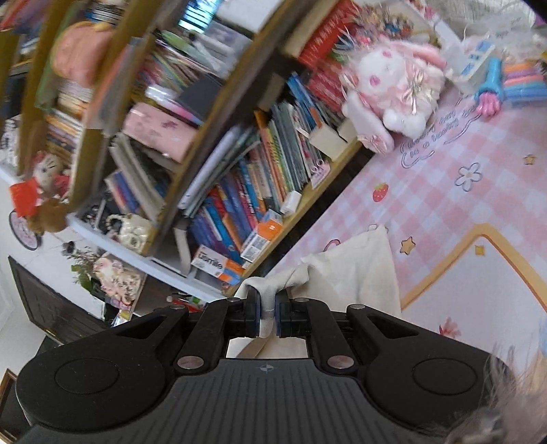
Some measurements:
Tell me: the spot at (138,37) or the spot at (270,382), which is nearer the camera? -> The spot at (270,382) is closer to the camera.
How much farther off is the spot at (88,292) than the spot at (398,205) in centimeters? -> Estimated 95.8 cm.
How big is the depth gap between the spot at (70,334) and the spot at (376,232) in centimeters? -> Depth difference is 141.4 cm.
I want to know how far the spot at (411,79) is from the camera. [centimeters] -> 31.9 cm, roughly.
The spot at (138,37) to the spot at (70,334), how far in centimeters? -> 257.4 cm or so.
